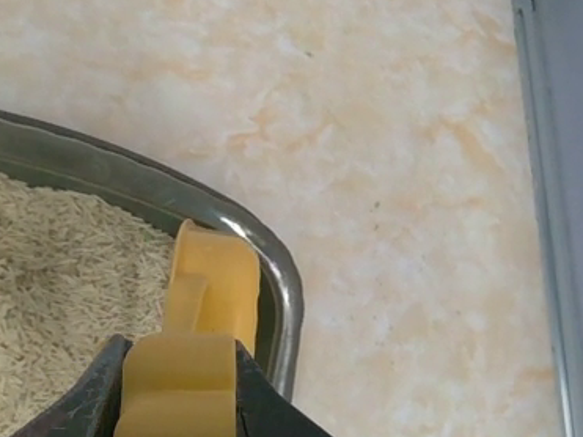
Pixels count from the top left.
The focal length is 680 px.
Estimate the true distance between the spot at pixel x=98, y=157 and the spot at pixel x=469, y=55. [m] about 0.353m
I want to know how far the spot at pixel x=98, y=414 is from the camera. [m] about 0.099m
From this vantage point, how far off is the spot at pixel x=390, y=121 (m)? about 0.494m
